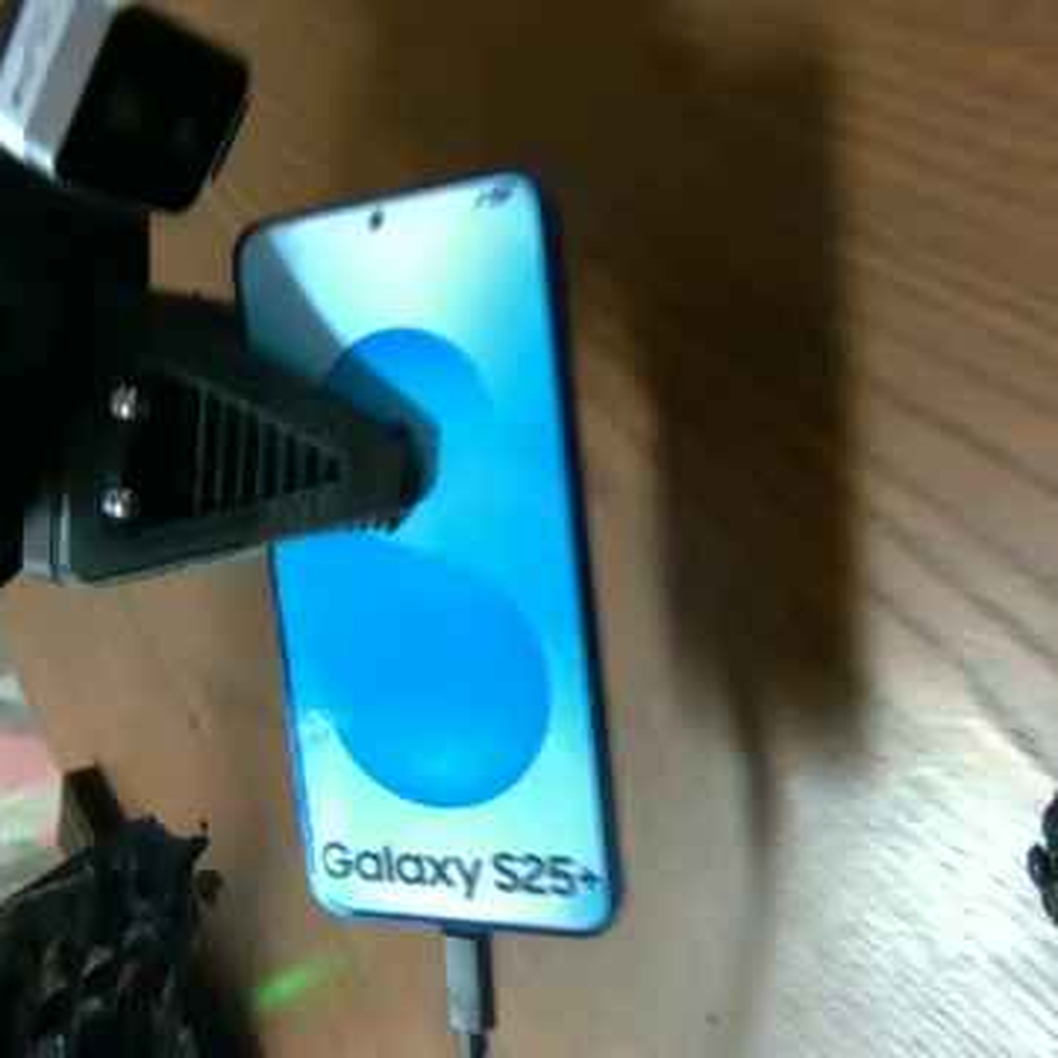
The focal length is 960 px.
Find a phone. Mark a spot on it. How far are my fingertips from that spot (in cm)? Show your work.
Where the fingertips would meet: at (576, 874), depth ≈ 9.5 cm
Phone: at (401, 283), depth ≈ 18.9 cm
Forward = object depth - fingertip depth = 18.9 - 9.5 = 9.4 cm
Right of the fingertips ≈ -3.5 cm
Down from the fingertips ≈ -8.2 cm
Distance = √(forward² + right² + down²) = √(9.4² + (-3.5)² + (-8.2)²) = 13.0 cm
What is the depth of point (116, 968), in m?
0.091
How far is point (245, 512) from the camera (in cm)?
19.8
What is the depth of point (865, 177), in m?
0.205
